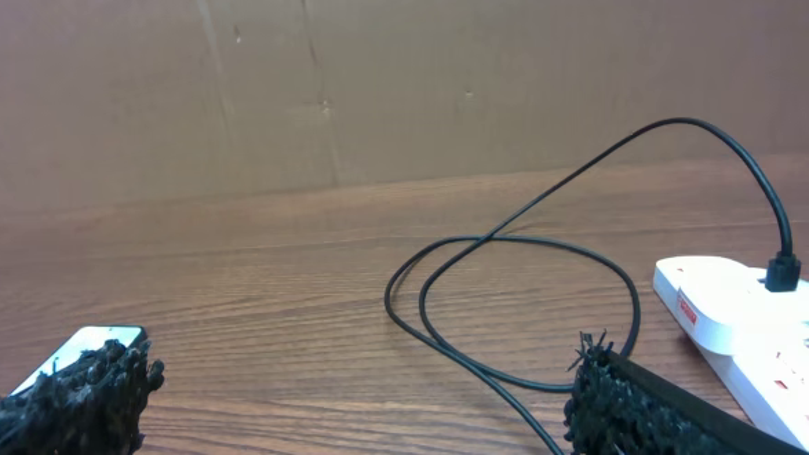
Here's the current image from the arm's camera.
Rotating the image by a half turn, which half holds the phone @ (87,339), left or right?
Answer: right
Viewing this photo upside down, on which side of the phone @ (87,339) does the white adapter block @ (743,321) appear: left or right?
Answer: left
